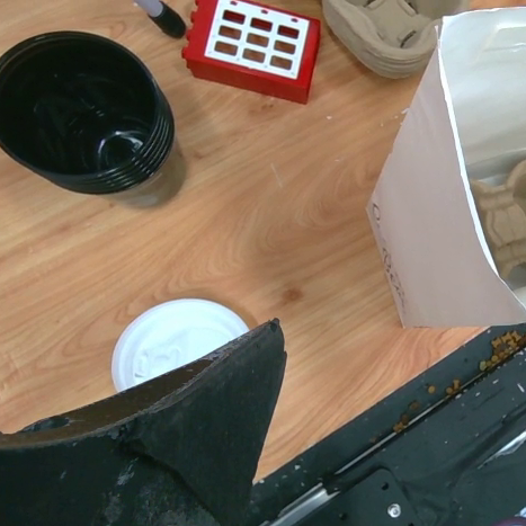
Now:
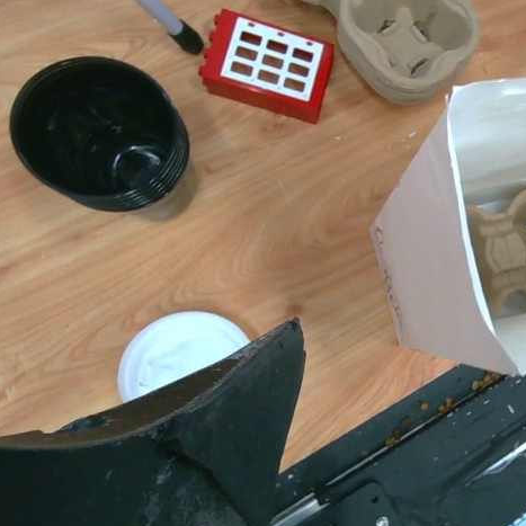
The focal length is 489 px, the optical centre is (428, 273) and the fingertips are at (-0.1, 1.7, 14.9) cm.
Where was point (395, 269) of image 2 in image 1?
[395, 245]
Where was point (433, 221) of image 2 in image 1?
[432, 180]
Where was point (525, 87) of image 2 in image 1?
[520, 18]
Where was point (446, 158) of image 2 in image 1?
[442, 107]
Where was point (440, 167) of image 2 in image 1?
[436, 118]
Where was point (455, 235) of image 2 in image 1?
[457, 192]
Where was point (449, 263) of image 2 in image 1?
[452, 223]
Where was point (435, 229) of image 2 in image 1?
[435, 188]
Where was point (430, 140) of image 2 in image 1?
[423, 89]
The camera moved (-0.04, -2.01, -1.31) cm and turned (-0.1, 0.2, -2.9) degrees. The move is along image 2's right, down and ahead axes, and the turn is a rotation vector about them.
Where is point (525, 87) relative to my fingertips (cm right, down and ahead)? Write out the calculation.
Match in image 1: (520, 18)
Lens distortion: small
With the camera's turn undone = (520, 18) rotated by (0.1, -0.2, 2.9) degrees = (531, 22)
Disparity in y = 22 - 87 = -65 px
Pixels from centre = 22 - 273 = -251 px
Depth = (focal length · move down - pixels from centre · move ahead) / disparity = (489 · (-2.01) - (-251) · (-1.31)) / (-65) = (-982.89 - 328.81) / (-65) = -1311.7 / (-65) = 20.2 cm
Right of the camera = (x - centre x) · depth / focal length = (525 - 428) · 20.2 / 489 = 4.0 cm
Down from the camera = (y - centre y) · depth / focal length = (87 - 273) · 20.2 / 489 = -7.7 cm
Offset = (right, down, depth) - fingertips = (4.0, -7.7, 20.2) - (-0.1, 1.7, 14.9) = (4.1, -9.4, 5.3) cm
Would closing now pinch that exact spot? no
